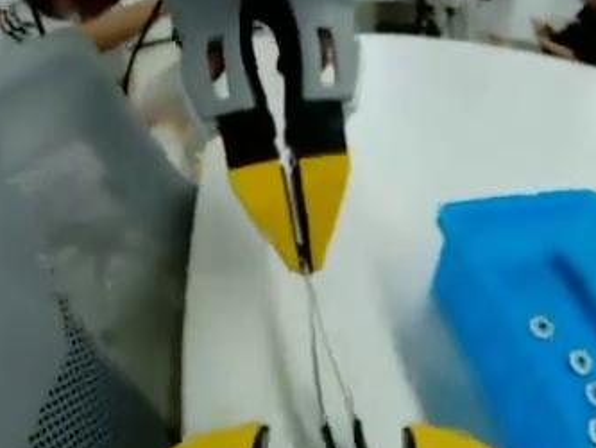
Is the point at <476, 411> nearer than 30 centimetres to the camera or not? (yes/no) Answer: yes
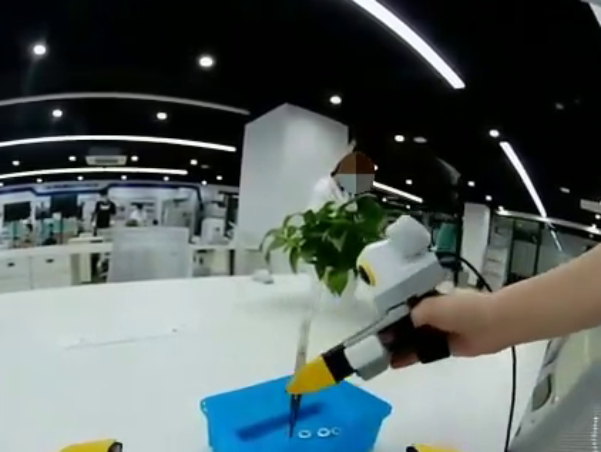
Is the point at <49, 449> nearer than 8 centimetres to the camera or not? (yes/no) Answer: no
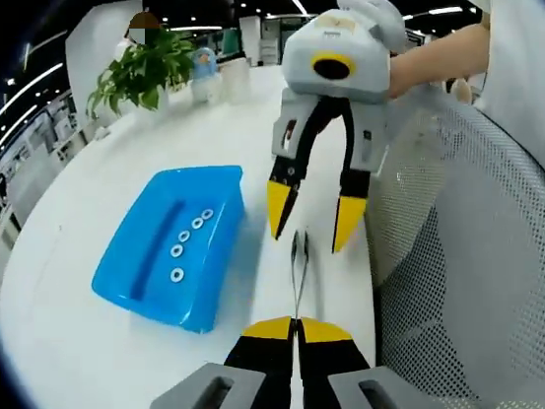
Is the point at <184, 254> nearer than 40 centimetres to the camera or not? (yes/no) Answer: yes
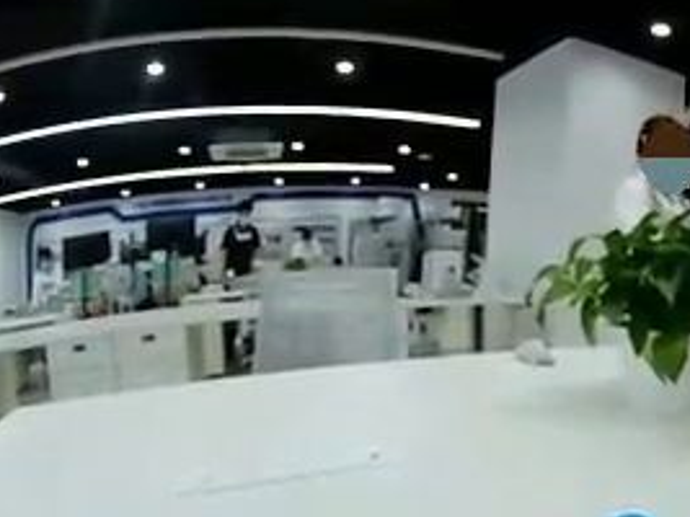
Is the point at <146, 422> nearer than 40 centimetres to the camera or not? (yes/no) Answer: no
